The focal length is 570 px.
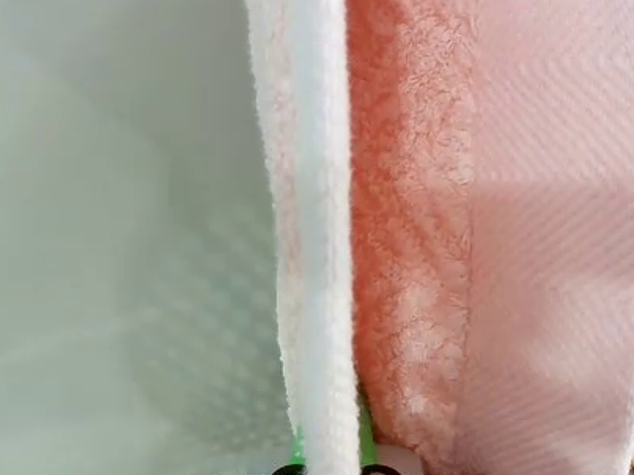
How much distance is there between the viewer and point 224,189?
1.514 feet

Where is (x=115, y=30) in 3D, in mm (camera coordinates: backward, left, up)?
(-416, 159, 166)

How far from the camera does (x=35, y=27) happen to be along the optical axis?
1.314 feet

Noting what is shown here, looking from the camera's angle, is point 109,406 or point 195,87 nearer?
point 195,87

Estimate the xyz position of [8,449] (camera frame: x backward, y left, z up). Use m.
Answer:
(-0.468, 0.299, -0.202)

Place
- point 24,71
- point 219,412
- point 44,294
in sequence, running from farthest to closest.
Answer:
1. point 219,412
2. point 44,294
3. point 24,71

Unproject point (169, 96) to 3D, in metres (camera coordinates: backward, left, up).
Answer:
(-0.436, 0.117, 0.113)

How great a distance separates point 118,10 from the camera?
0.41 meters

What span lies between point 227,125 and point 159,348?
200 millimetres

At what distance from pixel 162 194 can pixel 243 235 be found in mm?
75

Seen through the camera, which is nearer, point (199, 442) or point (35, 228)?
point (35, 228)

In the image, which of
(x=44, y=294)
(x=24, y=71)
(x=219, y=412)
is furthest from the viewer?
(x=219, y=412)

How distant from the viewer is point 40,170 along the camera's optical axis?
16.79 inches

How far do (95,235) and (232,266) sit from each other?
118 mm

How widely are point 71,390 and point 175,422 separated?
3.96 inches

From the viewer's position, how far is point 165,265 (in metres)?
0.47

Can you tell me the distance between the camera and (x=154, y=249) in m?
0.46

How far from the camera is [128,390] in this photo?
1.579 feet

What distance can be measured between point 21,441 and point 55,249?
19.7cm

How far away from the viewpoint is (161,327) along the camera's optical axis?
1.560 feet

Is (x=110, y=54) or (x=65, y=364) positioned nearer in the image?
(x=110, y=54)

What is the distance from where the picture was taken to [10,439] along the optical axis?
18.39 inches

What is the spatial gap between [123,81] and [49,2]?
0.308 ft
